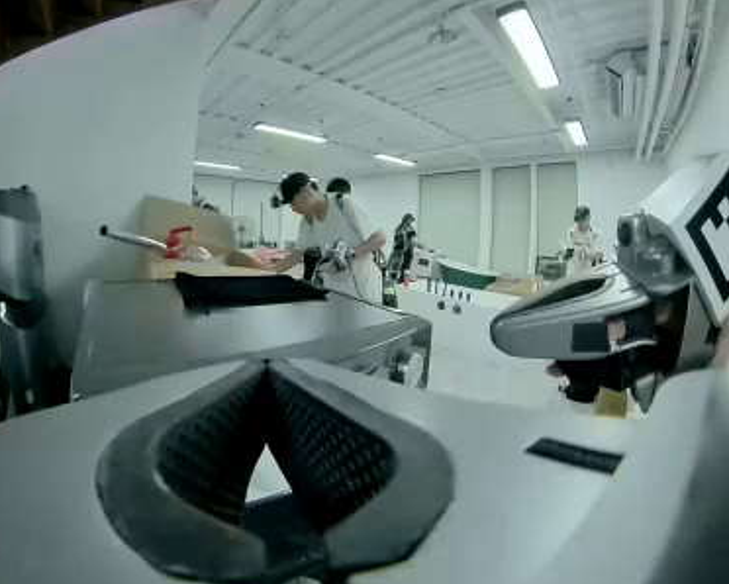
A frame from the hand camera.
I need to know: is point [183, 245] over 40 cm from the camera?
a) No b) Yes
b
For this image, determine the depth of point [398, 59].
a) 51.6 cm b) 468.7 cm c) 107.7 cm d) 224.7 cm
d
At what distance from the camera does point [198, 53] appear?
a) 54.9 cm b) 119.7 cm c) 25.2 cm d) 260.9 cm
b
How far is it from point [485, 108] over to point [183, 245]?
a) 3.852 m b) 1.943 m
a
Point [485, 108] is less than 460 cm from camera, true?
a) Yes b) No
a
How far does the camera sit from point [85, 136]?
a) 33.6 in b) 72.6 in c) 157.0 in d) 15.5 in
a
